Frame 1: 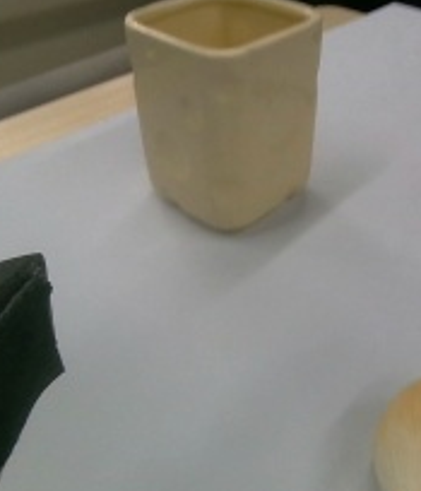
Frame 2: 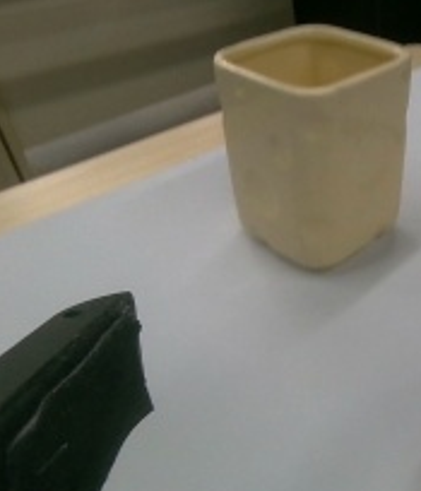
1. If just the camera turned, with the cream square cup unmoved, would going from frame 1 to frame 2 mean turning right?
no
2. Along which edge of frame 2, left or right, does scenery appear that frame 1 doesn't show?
left
